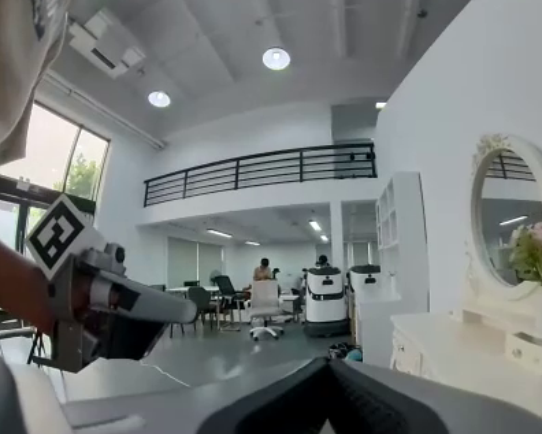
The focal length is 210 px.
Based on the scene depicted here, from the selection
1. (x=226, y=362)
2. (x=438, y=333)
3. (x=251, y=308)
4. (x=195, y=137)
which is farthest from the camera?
(x=195, y=137)

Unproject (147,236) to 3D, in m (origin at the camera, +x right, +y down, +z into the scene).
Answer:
(-3.392, 0.411, 5.570)

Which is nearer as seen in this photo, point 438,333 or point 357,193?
point 438,333

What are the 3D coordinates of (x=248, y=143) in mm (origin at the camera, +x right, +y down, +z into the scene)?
(-547, -1687, 4881)

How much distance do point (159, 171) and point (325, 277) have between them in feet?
17.290

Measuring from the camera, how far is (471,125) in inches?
28.52

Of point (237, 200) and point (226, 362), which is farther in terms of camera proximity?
point (237, 200)

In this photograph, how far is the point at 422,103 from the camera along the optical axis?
133.8cm

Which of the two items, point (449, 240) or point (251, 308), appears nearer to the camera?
point (449, 240)

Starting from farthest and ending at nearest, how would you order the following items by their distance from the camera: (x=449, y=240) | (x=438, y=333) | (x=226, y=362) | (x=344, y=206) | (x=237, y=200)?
(x=237, y=200)
(x=344, y=206)
(x=226, y=362)
(x=449, y=240)
(x=438, y=333)

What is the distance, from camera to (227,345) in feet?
8.678

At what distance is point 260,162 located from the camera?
4578mm

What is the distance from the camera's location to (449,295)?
0.940m

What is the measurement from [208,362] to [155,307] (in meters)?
2.556

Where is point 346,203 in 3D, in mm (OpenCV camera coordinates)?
(1414, -293, 3768)

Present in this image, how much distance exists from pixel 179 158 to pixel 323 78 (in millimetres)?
3971

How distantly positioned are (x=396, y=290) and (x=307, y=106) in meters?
4.402

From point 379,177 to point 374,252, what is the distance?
211.1cm

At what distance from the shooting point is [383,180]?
2982 millimetres

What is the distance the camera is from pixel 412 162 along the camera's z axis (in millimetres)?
1683

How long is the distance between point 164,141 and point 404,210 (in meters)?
6.388

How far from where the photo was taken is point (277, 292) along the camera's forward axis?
3405mm

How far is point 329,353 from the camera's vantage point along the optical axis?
77.97 inches
